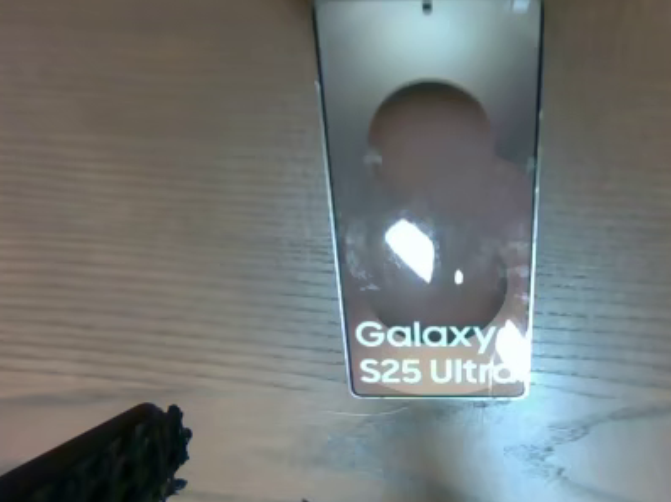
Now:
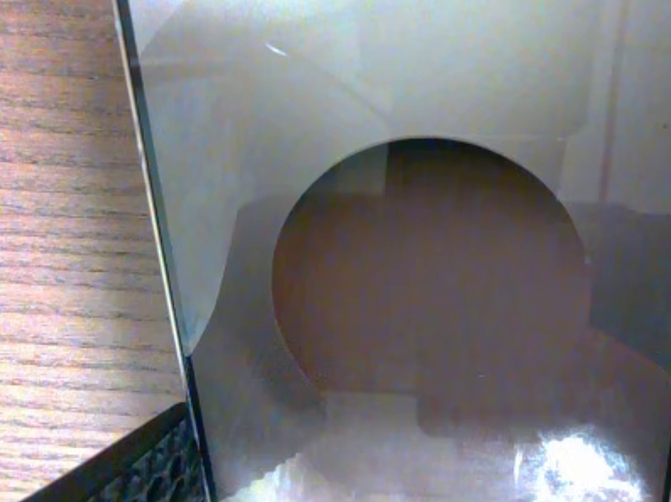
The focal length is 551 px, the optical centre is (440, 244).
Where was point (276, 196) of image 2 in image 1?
[369, 106]
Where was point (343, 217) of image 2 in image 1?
[396, 114]
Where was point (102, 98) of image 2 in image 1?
[293, 65]
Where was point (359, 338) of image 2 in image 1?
[401, 167]
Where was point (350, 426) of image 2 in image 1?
[396, 208]
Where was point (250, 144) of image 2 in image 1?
[360, 84]
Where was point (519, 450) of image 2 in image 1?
[469, 219]
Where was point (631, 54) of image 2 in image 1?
[506, 49]
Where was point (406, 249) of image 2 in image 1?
[421, 128]
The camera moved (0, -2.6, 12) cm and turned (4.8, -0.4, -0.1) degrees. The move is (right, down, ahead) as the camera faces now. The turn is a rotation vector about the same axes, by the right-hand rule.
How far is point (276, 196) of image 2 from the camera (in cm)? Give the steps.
Match in image 1: (369, 106)
Lens distortion: small
Corrected for the turn = (369, 106) rotated by (-4.8, 0.4, 0.1) degrees = (374, 154)
Parallax in x = 374 - 276 = 98 px
Pixels from centre = 374 - 440 = -66 px
Depth = (focal length · move right - pixels from centre · move ahead) / parallax = (551 · 0 - (-66) · 12) / 98 = (0 - (-792)) / 98 = 792 / 98 = 8.1 cm
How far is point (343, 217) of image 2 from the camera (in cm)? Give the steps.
Match in image 1: (396, 114)
Lens distortion: small
Corrected for the turn = (396, 114) rotated by (-4.8, 0.4, 0.1) degrees = (401, 162)
Parallax in x = 401 - 343 = 58 px
Pixels from centre = 401 - 440 = -39 px
Depth = (focal length · move right - pixels from centre · move ahead) / parallax = (551 · 0 - (-39) · 12) / 58 = (0 - (-468)) / 58 = 468 / 58 = 8.1 cm
